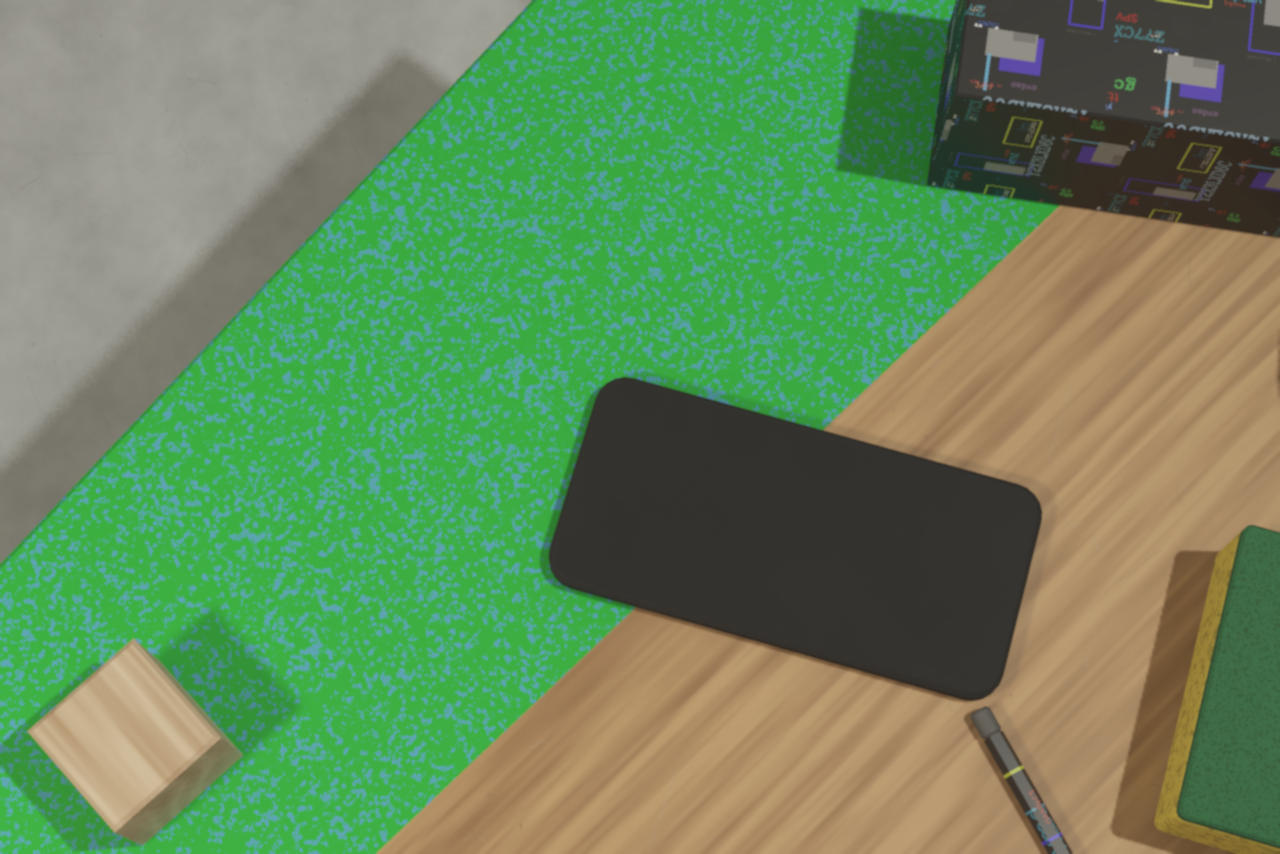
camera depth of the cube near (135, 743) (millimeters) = 697
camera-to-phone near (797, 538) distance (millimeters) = 748
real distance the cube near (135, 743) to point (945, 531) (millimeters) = 267
